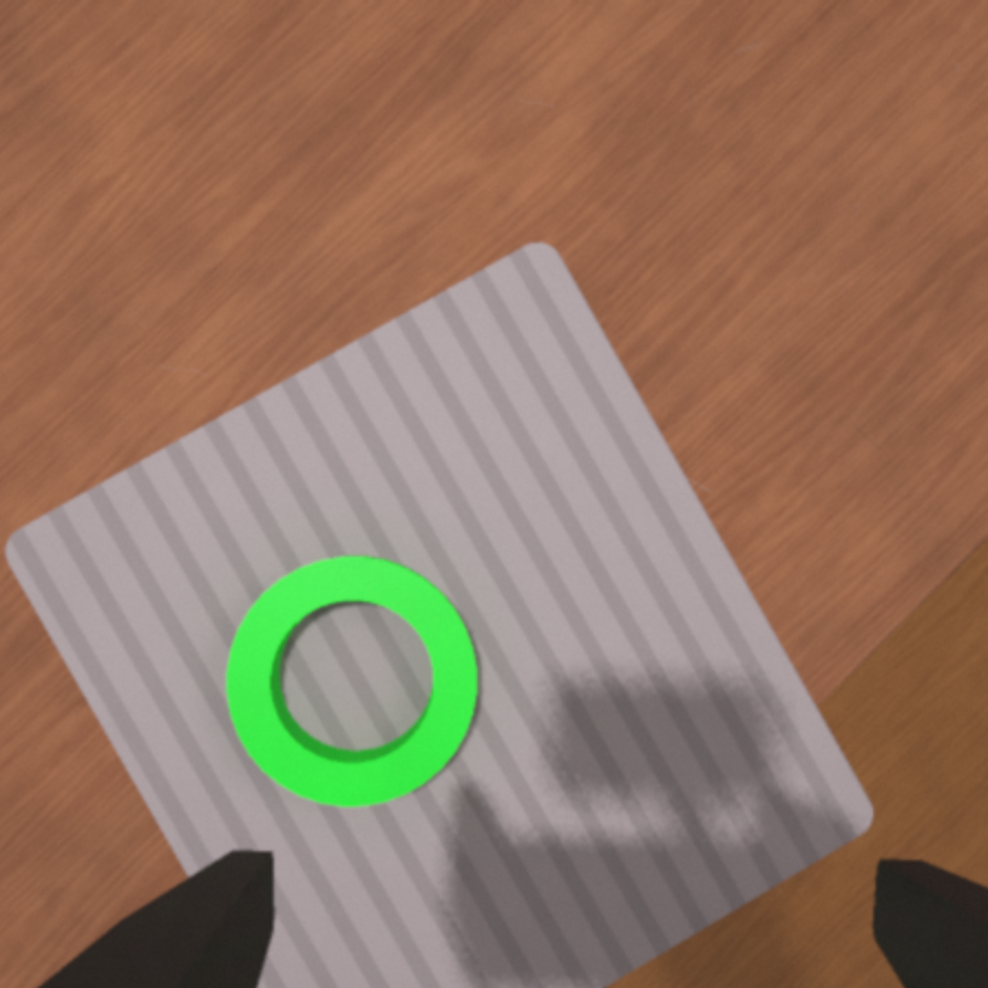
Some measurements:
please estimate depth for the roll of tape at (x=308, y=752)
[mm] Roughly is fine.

Estimated at 376 mm.

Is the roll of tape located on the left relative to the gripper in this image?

Yes

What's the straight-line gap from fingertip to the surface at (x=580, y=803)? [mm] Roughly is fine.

I'd put it at 279 mm.

